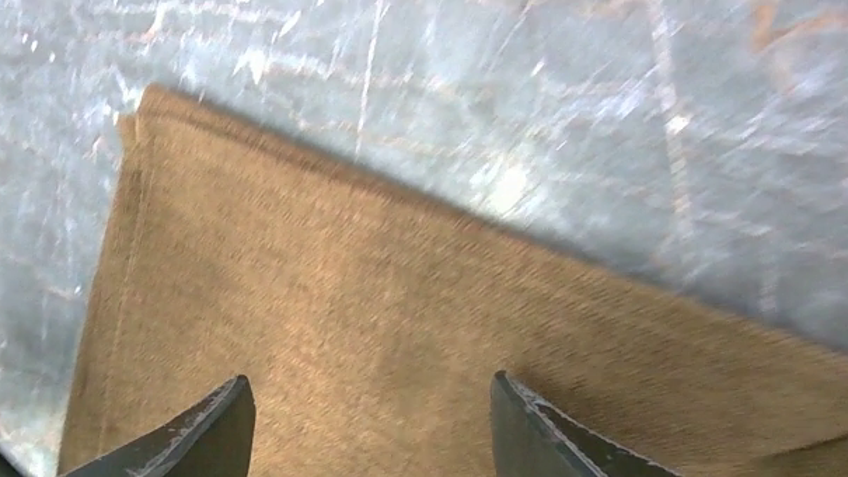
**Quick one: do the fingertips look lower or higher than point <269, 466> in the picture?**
higher

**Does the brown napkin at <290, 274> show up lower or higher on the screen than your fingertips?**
higher

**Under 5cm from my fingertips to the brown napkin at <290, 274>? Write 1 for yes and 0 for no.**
0

